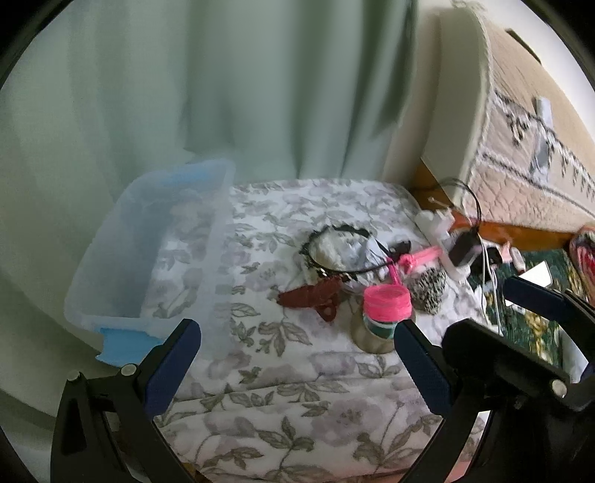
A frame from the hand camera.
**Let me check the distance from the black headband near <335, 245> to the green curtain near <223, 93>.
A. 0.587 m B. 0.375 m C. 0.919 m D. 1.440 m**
B

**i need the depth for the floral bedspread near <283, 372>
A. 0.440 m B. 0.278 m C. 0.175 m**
B

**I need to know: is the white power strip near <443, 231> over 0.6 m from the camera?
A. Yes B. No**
B

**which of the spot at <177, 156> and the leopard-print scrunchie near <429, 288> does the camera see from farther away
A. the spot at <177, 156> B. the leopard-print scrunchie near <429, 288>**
A

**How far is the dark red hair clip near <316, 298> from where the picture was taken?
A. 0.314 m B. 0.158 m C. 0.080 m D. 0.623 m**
A

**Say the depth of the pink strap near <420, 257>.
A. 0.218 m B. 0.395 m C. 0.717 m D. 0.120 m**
B

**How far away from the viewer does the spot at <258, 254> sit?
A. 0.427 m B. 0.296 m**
A

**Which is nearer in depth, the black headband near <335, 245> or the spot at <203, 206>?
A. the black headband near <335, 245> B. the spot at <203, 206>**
A

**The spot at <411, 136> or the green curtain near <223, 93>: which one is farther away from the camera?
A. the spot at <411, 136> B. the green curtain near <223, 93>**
A

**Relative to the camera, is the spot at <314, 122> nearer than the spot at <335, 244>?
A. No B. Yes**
A

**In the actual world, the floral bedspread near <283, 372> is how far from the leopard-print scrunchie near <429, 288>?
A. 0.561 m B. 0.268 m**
B

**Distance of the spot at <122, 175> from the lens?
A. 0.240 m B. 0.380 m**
B

